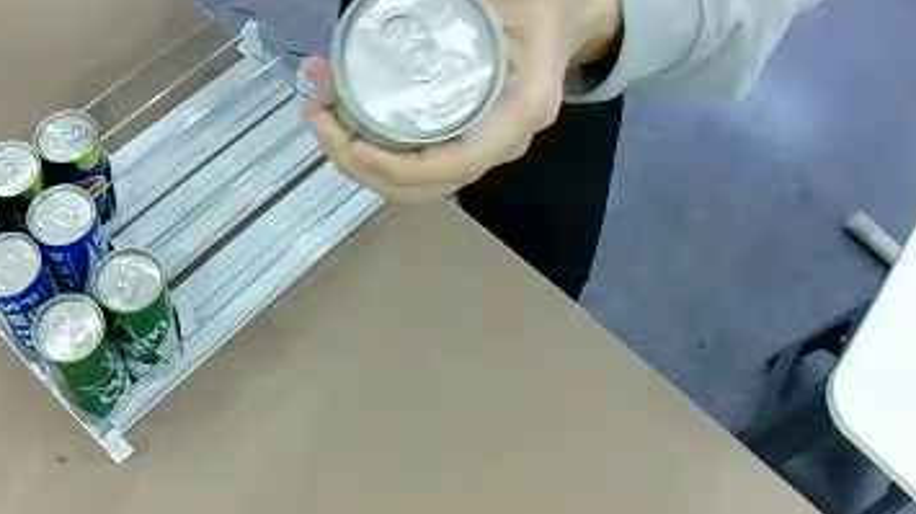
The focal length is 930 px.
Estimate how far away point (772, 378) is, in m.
1.707
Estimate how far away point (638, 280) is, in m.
1.851
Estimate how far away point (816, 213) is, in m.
1.953
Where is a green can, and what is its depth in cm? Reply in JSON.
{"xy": [421, 63], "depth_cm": 35.9}
